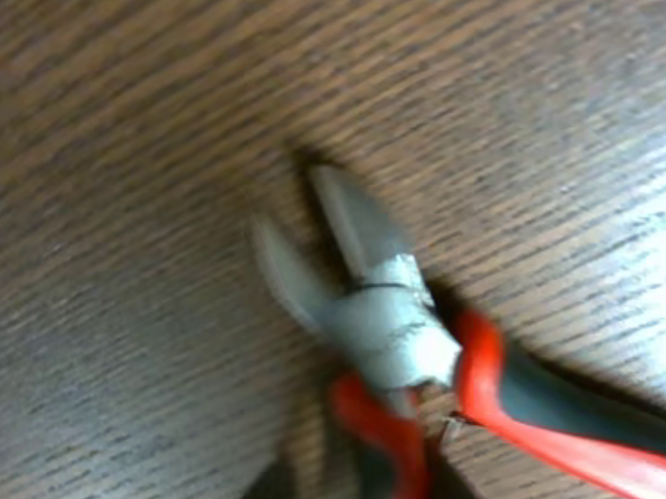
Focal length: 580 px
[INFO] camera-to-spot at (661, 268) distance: 7.9 centimetres
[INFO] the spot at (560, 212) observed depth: 7.7 centimetres
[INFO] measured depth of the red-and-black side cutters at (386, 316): 7.8 centimetres
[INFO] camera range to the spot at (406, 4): 6.9 centimetres
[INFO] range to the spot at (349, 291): 8.0 centimetres
